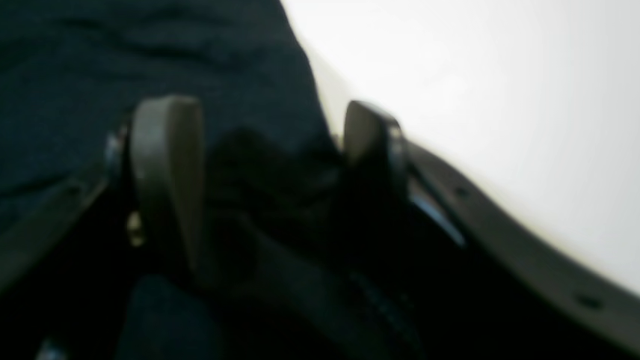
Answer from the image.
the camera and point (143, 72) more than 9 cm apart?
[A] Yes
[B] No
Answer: [A] Yes
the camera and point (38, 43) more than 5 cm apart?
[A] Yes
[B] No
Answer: [A] Yes
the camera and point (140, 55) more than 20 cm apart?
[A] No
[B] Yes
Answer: [A] No
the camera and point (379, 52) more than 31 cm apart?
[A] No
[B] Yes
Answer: [A] No
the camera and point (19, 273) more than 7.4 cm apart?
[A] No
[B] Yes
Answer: [A] No
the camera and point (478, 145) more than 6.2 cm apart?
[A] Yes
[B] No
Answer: [A] Yes
